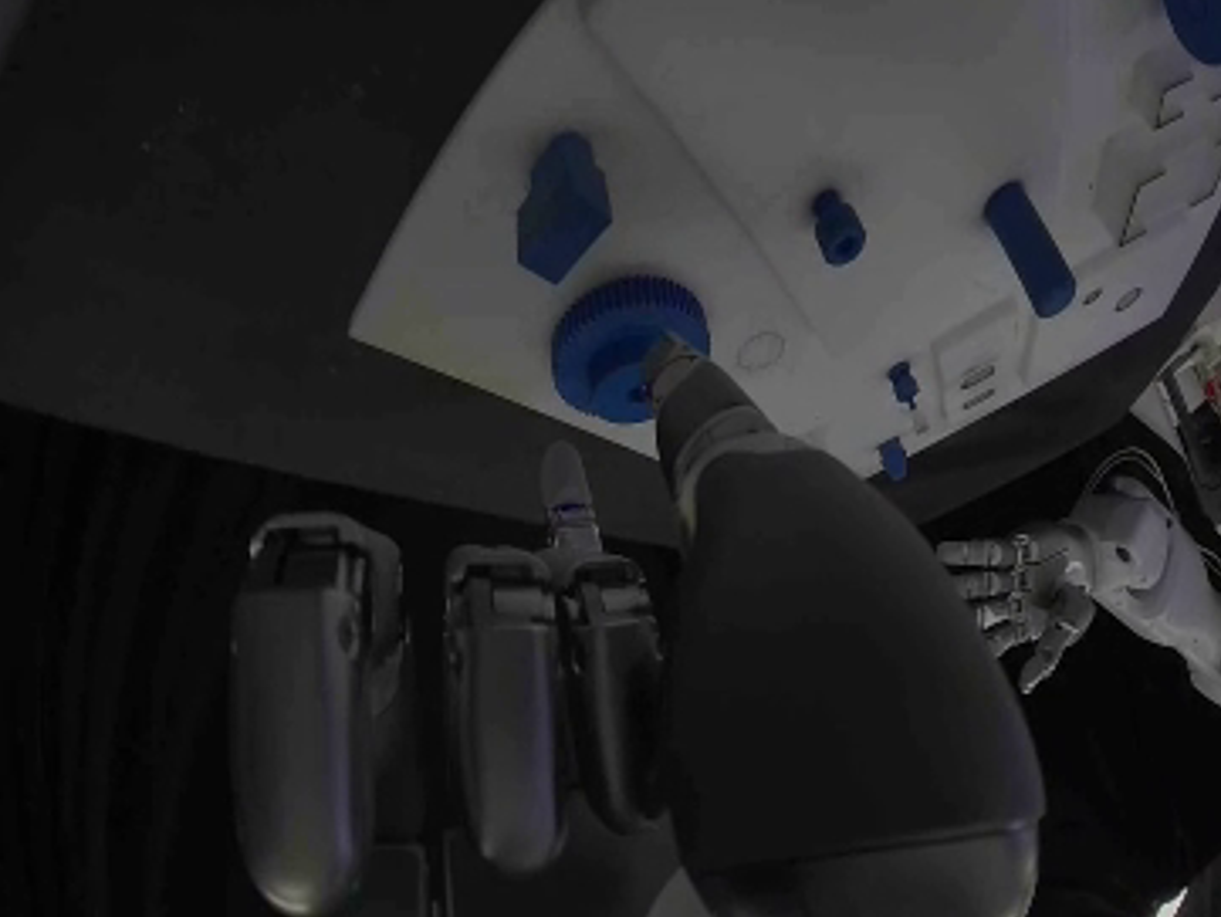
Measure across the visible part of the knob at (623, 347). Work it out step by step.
Physical span ≈ 5.2 cm
Opposite edges: (574, 403), (680, 285)
Span in pixels = √((680 − 574)² + (403 − 285)²) = 159 px
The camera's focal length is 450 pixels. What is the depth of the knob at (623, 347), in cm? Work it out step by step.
Distance = focal length × physical span / span in pixels = 450 × 5.2 / 159 = 14.7 cm
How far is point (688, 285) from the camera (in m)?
0.155
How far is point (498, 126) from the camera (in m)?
0.092
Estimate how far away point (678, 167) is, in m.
0.114
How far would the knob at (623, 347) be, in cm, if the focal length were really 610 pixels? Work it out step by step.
Distance = focal length × physical span / span in pixels = 610 × 5.2 / 159 = 19.9 cm
